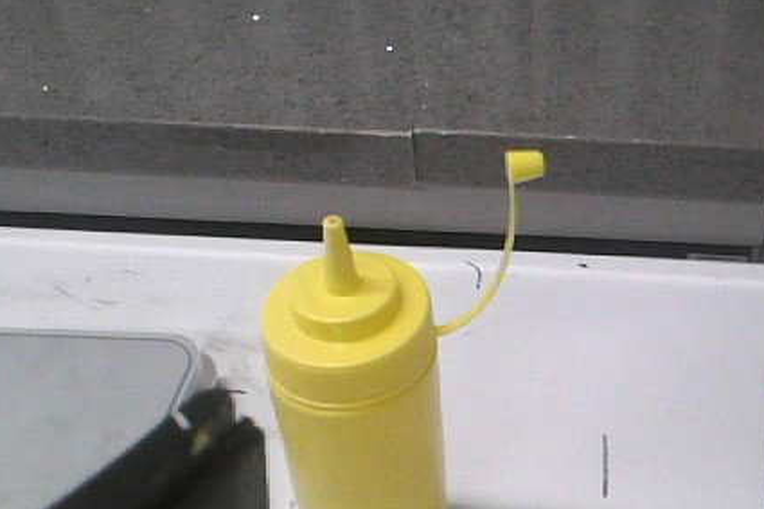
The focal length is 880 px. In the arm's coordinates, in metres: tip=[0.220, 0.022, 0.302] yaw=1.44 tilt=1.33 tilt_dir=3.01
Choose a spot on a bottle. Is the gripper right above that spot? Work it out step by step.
Bottle: pixel (349, 328)
Where the gripper would land: below the picture
Offset right in the picture ≈ -0.056 m
Offset up in the picture ≈ 0.140 m
Picture right, in the arm's axes = (cos(yaw), sin(yaw)) = (cos(1.44), sin(1.44)) = (0.130, 0.991)
Picture up, in the arm's axes = (-sin(yaw), cos(yaw)) = (-0.991, 0.130)
Move = offset right × picture right + offset up × picture up = -0.056 × (0.130, 0.991) + 0.140 × (-0.991, 0.130) = (-0.146, -0.037) m
Target = tip + move = (0.220, 0.022) + (-0.146, -0.037) = (0.074, -0.015) m
Length of the move = √((-0.146)² + (-0.037)²) = 0.151 m
Lined up (within 0.02 m)? 0.151 ≥ 0.02, so no
